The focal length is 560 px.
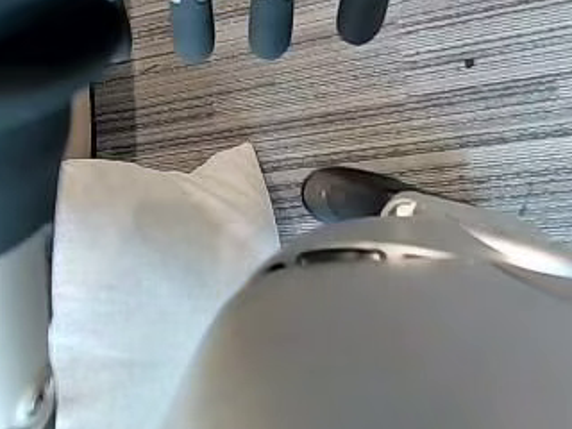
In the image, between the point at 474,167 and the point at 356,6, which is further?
the point at 474,167

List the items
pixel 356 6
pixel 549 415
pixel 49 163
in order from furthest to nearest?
1. pixel 356 6
2. pixel 549 415
3. pixel 49 163

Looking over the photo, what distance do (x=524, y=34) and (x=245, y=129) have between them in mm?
288

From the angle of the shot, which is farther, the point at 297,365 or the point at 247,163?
the point at 247,163

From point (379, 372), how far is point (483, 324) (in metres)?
0.02

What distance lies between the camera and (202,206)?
0.53 metres

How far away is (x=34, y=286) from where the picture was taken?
82mm

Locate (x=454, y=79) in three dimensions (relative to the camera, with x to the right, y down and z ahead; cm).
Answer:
(16.7, -13.9, 61.5)

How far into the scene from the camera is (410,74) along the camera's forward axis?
62.2cm

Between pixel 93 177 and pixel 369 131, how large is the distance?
0.31 metres

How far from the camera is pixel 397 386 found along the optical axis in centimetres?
10.4

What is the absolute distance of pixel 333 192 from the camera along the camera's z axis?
58.7cm

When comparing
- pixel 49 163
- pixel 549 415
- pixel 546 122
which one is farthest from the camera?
pixel 546 122

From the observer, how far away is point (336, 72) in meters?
0.63

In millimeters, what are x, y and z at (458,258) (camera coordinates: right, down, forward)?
(37, 9, 139)

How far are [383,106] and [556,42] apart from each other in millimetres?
165

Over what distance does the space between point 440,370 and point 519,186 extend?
1.772 ft

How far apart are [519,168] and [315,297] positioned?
0.53m

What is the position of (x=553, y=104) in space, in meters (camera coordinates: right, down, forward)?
(0.249, -0.108, 0.603)

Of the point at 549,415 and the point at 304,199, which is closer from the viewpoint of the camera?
the point at 549,415

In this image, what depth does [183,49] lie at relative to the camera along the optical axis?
0.598 feet

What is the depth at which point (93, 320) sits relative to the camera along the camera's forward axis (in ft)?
1.29

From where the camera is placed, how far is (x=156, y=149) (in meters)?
0.67
